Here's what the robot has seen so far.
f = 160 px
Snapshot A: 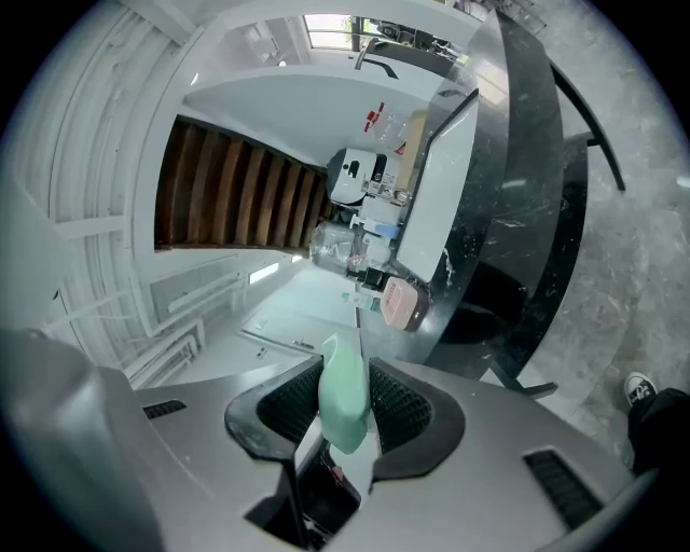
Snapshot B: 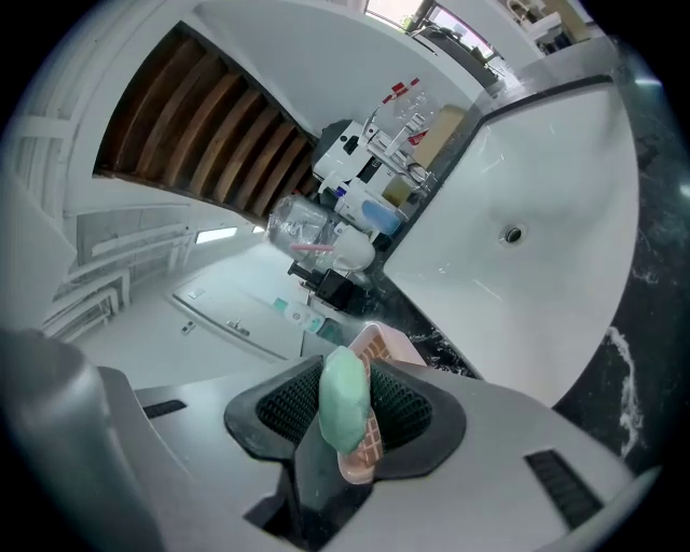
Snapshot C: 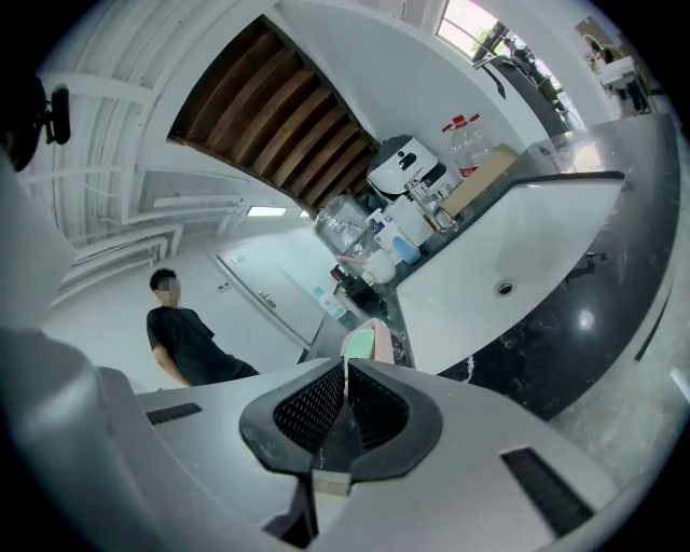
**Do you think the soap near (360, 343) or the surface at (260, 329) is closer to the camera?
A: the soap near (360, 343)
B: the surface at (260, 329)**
A

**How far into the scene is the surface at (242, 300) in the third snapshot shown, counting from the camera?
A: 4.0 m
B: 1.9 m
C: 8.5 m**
B

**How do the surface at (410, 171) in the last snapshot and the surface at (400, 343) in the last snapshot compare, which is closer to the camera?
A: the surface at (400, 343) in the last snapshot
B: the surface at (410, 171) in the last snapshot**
A

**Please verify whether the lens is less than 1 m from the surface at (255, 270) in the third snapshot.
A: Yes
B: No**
B

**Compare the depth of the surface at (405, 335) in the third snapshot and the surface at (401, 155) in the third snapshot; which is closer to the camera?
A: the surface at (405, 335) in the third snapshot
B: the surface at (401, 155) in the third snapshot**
A

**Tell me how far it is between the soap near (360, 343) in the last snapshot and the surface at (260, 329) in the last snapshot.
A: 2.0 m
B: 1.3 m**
A

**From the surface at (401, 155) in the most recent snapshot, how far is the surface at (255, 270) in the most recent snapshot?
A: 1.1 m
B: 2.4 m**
B

